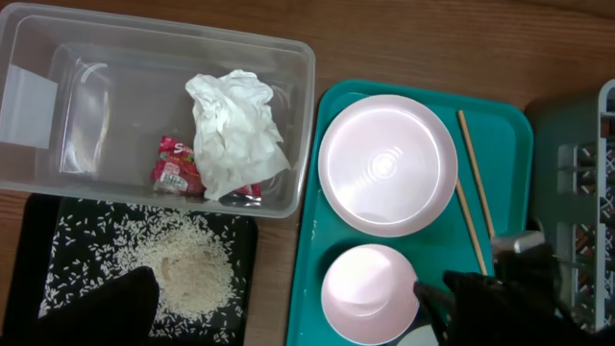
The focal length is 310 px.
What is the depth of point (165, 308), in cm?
39.4
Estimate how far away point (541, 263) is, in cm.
25.1
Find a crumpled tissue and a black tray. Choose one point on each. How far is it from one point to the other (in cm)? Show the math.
Crumpled tissue: at (235, 130), depth ≈ 37.4 cm
Black tray: at (37, 251), depth ≈ 38.4 cm
Gap across the image ≈ 29.0 cm
Depth gap = 38.4 - 37.4 = 1.0 cm
Total distance = √(gap across the image² + depth gap²) = √(29.0² + 1.0²) = 29.0 cm
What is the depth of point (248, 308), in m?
0.41
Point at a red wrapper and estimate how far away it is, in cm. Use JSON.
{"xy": [172, 175], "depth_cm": 37.5}
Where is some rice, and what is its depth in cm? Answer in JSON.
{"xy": [187, 269], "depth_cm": 39.6}
